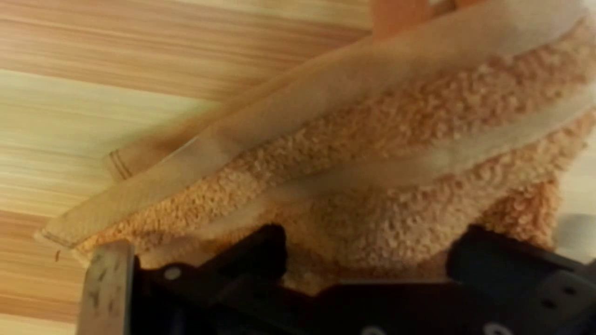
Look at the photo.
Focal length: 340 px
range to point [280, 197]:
5.1 in
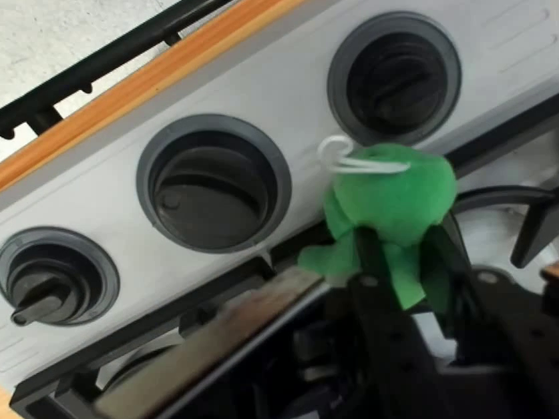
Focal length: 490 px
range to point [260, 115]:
7.1 in
